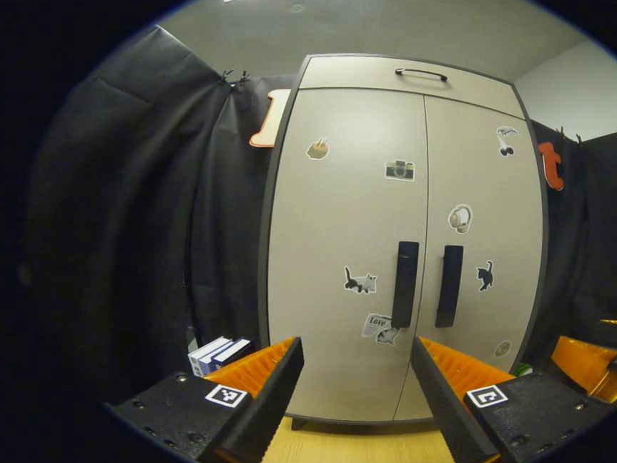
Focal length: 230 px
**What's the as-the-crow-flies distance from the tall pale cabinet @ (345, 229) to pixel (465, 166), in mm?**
233 mm

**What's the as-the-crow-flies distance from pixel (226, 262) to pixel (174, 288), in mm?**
224 mm

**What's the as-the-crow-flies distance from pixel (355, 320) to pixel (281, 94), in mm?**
904 mm

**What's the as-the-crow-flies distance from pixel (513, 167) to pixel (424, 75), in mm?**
283 mm

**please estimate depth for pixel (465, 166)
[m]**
0.294 m

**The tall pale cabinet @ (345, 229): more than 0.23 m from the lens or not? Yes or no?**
yes

